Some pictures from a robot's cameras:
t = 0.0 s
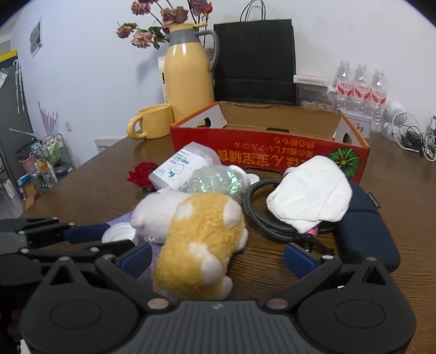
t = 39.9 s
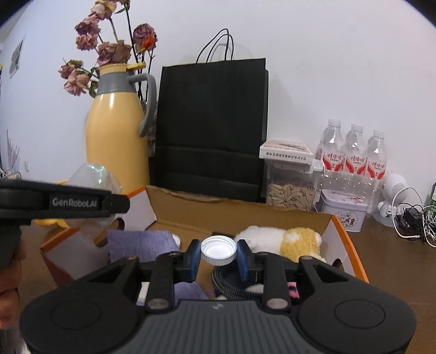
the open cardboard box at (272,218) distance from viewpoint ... 0.296 m
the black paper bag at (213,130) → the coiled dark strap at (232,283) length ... 0.322 m
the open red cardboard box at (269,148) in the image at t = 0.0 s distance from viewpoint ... 0.282 m
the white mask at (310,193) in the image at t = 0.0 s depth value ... 0.200 m
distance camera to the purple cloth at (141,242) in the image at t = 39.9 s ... 0.240 m
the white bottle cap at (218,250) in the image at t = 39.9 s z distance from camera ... 0.139 m
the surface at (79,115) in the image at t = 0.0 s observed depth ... 1.081 m
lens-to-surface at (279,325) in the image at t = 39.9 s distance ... 0.046 m
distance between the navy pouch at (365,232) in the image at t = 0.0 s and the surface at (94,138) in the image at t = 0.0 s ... 1.460 m
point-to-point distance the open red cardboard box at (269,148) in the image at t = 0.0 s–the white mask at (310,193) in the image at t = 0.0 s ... 0.109 m
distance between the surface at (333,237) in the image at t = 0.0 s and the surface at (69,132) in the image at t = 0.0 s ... 1.773 m
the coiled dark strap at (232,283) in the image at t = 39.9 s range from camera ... 0.169 m
